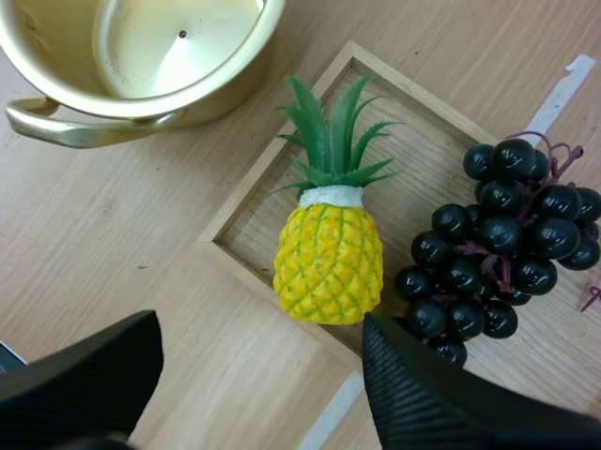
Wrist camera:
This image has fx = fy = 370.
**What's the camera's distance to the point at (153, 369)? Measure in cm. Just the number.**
11

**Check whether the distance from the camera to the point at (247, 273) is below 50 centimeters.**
yes

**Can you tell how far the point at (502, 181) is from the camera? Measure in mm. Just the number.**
190

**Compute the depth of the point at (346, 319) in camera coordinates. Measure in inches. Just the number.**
7

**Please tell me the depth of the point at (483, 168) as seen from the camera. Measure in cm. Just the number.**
20

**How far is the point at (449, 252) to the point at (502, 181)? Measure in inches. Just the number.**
2

